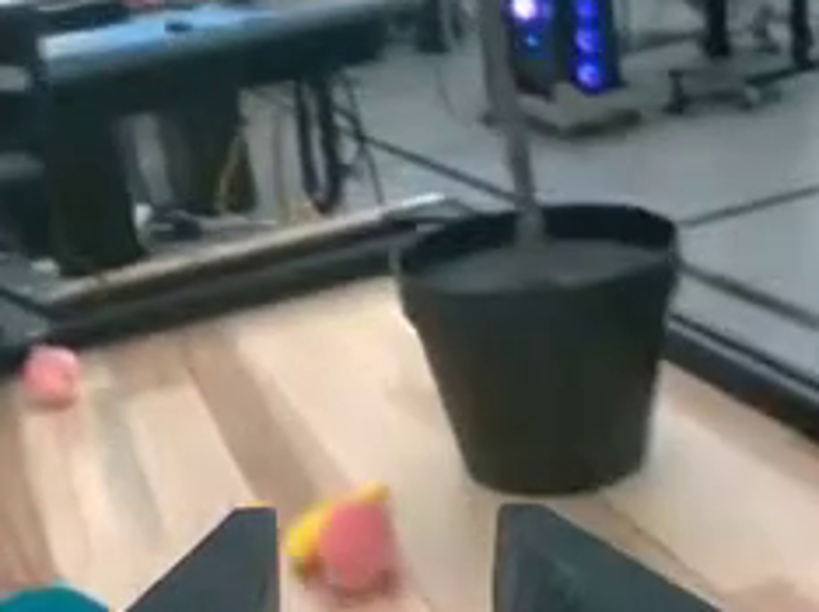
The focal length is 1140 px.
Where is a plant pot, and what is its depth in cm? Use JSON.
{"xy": [537, 316], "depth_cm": 44.1}
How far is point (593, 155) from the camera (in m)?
4.297
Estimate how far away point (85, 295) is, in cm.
81.0
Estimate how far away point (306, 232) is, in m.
0.889
